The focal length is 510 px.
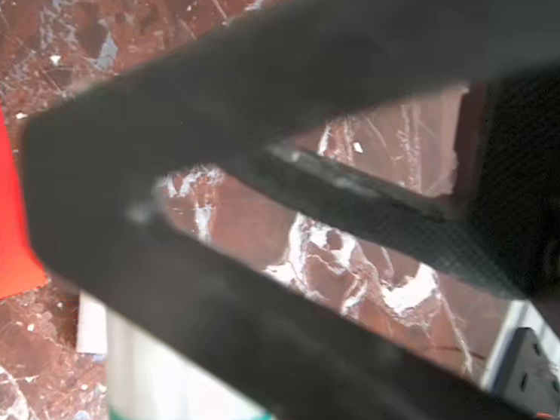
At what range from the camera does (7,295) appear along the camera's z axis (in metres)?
0.172

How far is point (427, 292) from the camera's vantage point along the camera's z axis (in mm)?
365

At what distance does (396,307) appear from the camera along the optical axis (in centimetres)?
33.6

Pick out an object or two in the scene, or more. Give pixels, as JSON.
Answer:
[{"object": "glue stick", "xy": [181, 390]}]

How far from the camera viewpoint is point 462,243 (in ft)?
0.370

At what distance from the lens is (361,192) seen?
0.367ft

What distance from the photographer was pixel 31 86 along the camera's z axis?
0.194 metres

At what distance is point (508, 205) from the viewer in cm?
11.0
